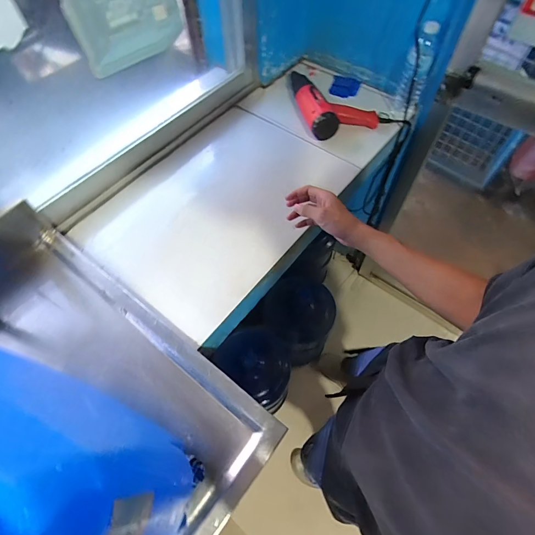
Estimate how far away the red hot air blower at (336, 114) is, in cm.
95.0
